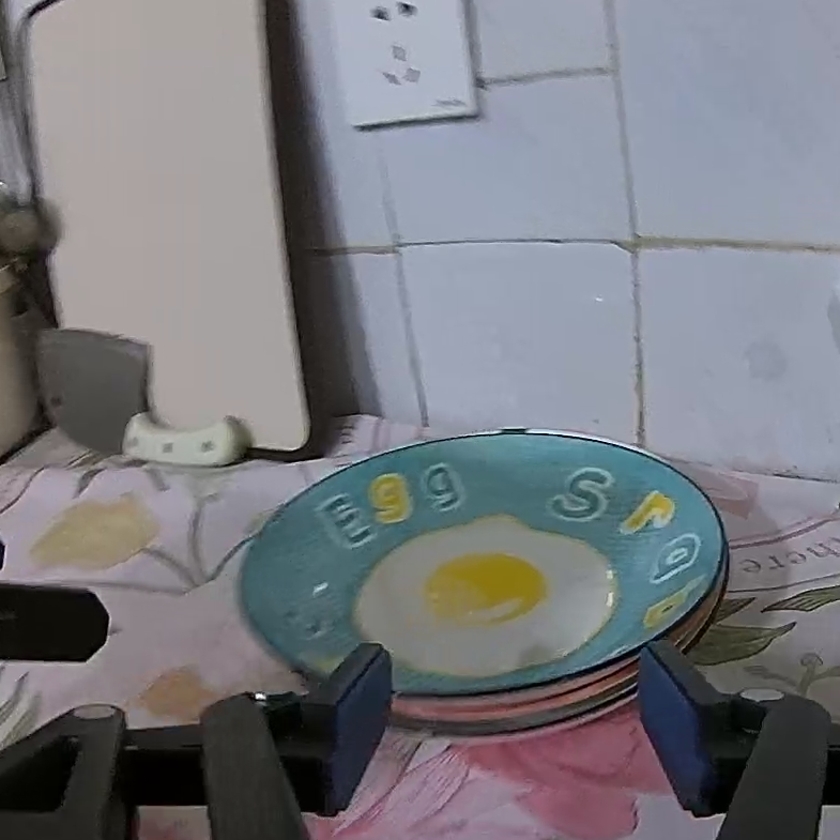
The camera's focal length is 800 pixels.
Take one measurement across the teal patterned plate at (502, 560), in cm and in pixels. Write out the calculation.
Physical span ≈ 19.9 cm
Edge pixels: (239, 595), (723, 531)
Span in the image = √((723 - 239)² + (595 - 531)²) = 488 px
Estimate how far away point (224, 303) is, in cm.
49.2
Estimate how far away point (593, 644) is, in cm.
30.6
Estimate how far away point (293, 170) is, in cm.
45.0
